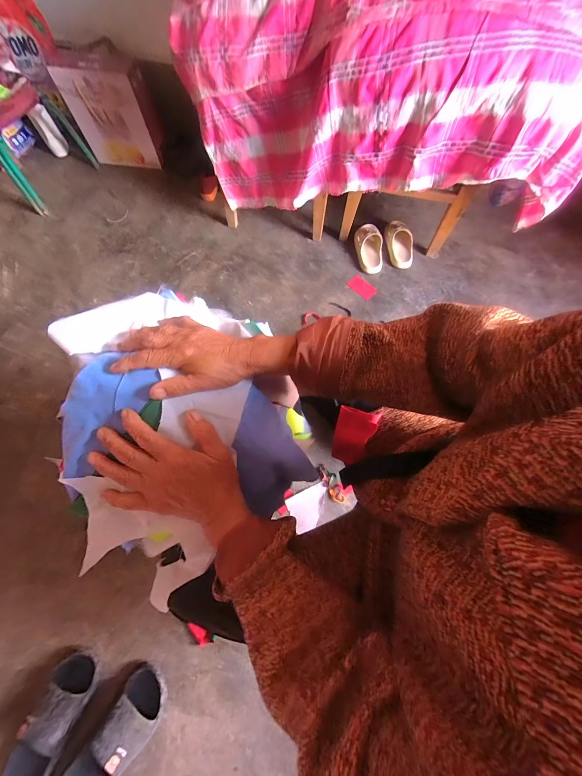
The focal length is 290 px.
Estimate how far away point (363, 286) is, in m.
1.043
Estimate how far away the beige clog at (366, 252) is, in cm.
110.9
